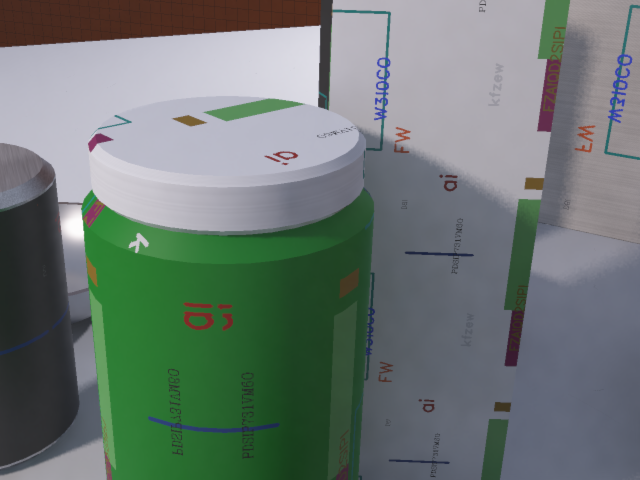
[request] Camera-to-jar seen at column 229, row 289 range? I need it in centimetres.
[reply] 20.4 cm
[request] I need the actual distance from the jar seen at column 229, row 289 to the spot at pixel column 68, row 241, not the on-screen one. I need it in centimetres.
[reply] 30.0 cm
[request] What depth would a depth sensor at the camera report for the spot at pixel column 187, row 105? I need it in centimetres.
[reply] 24.9 cm
[request] What's the range from the camera to the spot at pixel column 333, row 385? I need it in centimetres.
[reply] 23.1 cm
[request] Camera distance of the spot at pixel column 622, row 410? I need it in centimetres.
[reply] 37.2 cm
[request] Estimate the camera's range to the spot at pixel column 241, row 272. I need it in centimetres.
[reply] 20.2 cm
